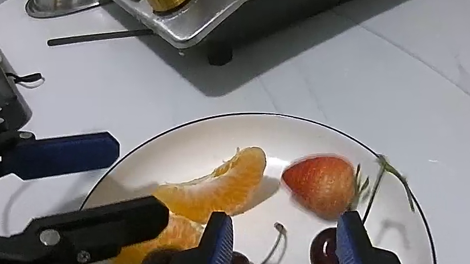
[request] If the orange segment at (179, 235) were pushed straight toward the strawberry at (322, 183), which way would it move from the camera's view, right or left?
[reply] right
[request] Someone named the side of the strawberry at (322, 183) that the orange segment is on and got it right. Which side did they name, right or left?
[reply] left
[request] If the image is read out row by row starting from the top, is the orange segment reached after the strawberry at (322, 183)?
[reply] yes
